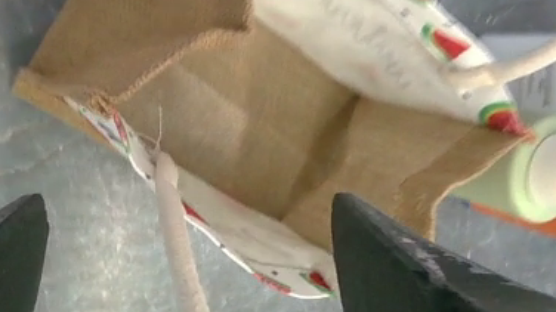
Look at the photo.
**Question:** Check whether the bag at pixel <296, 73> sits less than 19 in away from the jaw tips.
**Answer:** Yes.

